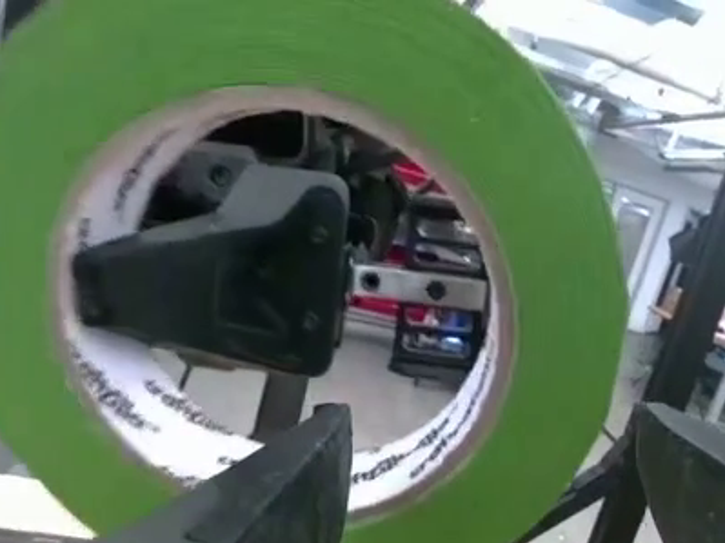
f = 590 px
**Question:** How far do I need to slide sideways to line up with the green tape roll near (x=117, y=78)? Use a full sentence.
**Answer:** The lateral move that lines the hand up with the green tape roll near (x=117, y=78) is 0.061 metres left.

